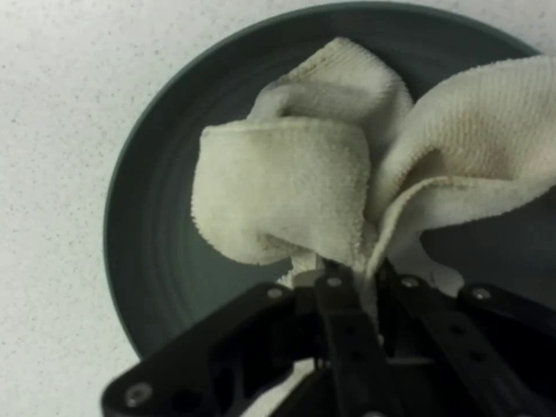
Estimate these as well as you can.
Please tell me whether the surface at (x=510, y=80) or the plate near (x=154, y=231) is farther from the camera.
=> plate near (x=154, y=231)
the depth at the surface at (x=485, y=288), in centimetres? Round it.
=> 12
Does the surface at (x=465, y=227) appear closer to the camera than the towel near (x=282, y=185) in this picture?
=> no
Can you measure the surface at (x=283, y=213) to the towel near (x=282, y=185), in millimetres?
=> 10
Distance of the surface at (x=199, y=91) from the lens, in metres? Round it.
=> 0.20
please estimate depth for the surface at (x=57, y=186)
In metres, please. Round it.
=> 0.26
